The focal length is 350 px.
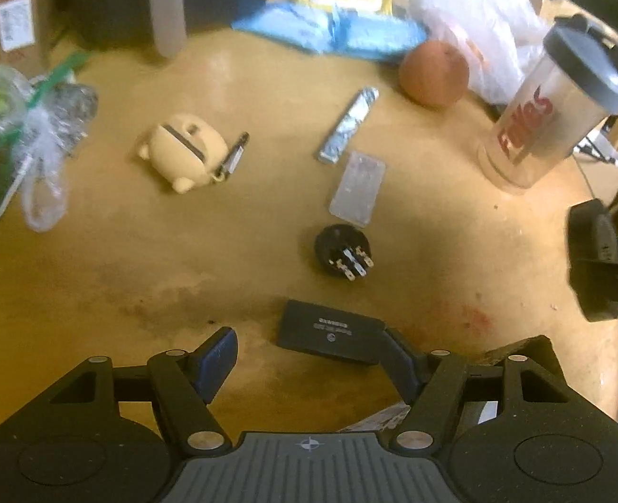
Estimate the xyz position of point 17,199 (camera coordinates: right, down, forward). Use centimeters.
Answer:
(-26.5, -4.8, 23.7)

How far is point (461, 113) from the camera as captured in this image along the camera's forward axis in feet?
1.200

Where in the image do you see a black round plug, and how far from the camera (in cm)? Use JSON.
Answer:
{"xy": [342, 253], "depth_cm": 24.5}

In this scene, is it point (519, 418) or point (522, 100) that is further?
point (522, 100)

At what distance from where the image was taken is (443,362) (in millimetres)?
95

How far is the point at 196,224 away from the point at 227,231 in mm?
25

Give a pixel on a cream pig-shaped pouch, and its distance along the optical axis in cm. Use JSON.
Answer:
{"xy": [183, 149], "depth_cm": 23.9}

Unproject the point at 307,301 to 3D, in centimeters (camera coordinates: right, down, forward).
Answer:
(-0.1, 3.5, 24.8)

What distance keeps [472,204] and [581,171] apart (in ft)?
0.814

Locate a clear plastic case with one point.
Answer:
(357, 189)

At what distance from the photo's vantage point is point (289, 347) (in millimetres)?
221

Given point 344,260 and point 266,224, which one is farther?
point 266,224

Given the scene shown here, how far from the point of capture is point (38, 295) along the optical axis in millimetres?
213

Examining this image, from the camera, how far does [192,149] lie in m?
0.240

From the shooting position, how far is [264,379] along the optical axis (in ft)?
0.726

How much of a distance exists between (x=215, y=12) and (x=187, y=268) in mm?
311

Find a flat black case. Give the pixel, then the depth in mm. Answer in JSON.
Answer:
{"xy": [329, 332], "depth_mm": 224}

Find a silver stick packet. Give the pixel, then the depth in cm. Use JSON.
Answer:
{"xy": [348, 126], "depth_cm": 31.2}

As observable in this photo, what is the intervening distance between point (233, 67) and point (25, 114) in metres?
0.225

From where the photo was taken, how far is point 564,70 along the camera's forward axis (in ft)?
0.627

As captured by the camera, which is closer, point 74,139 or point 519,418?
point 519,418

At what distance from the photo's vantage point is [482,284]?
0.906 feet
